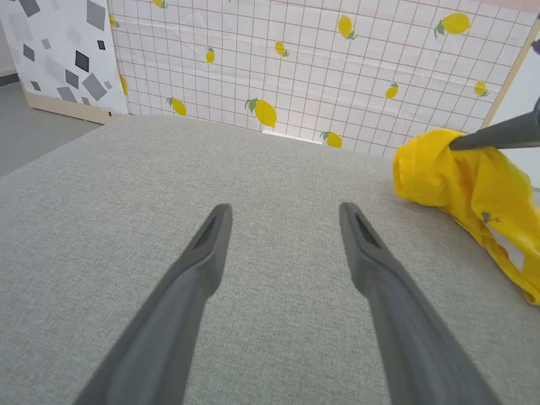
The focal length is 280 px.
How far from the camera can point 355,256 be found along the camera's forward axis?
87 millimetres

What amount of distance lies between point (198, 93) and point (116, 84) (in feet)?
1.10

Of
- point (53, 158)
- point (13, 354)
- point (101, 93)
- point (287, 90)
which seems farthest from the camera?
point (101, 93)

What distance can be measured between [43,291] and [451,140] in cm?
38.1

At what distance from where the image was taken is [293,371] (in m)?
0.18

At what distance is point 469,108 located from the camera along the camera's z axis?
2.519 feet

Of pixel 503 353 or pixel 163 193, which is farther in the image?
pixel 163 193

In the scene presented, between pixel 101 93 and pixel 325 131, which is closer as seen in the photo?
pixel 325 131

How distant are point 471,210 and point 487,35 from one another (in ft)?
2.28

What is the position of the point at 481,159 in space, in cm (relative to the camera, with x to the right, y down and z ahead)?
(19.9, -4.0, 24.7)

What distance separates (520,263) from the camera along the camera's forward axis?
0.23 m

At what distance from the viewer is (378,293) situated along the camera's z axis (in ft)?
0.24

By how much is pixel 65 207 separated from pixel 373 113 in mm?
838

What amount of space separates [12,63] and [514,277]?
2112mm

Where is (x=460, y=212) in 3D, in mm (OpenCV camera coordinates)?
(201, 11, 280)

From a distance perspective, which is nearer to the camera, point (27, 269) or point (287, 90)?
point (27, 269)

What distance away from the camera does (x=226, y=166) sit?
1.139 feet

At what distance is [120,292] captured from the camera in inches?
8.12

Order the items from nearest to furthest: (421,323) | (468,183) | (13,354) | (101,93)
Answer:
(421,323), (13,354), (468,183), (101,93)

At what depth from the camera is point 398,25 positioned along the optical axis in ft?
2.31

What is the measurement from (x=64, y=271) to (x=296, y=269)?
18.5 cm

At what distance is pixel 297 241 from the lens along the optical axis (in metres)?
0.26

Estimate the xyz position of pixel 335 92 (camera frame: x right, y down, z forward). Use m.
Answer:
(0.206, -0.348, 0.844)
